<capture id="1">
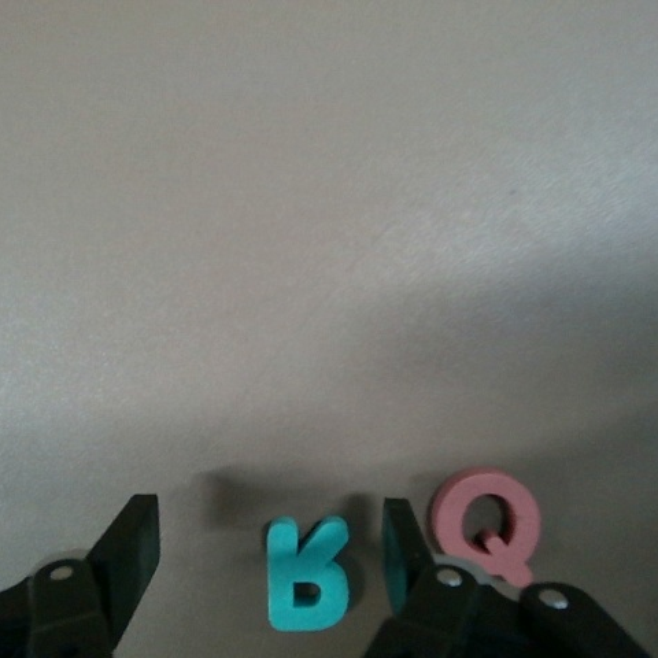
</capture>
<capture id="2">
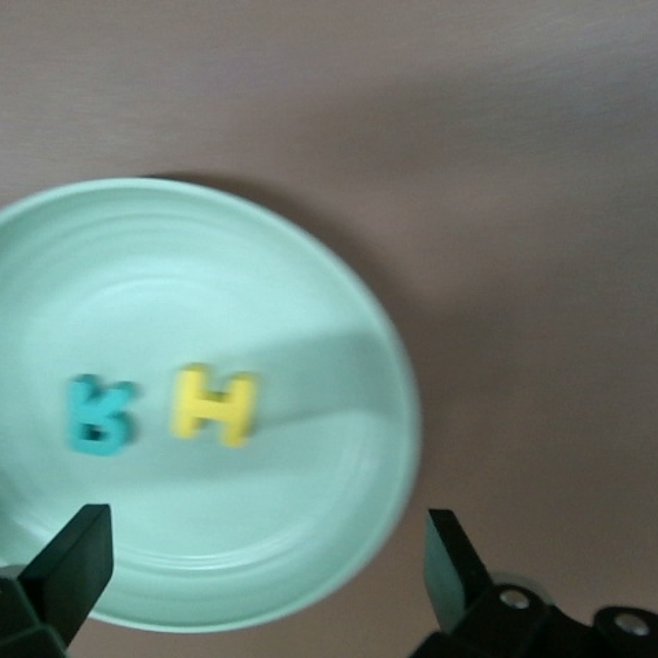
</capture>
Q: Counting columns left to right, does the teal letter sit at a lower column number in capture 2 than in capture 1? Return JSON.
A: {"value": "yes"}
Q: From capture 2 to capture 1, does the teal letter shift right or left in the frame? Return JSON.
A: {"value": "right"}
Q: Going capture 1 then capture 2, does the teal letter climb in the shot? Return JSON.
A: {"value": "yes"}
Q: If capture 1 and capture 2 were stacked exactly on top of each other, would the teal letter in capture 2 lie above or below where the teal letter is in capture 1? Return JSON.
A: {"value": "above"}
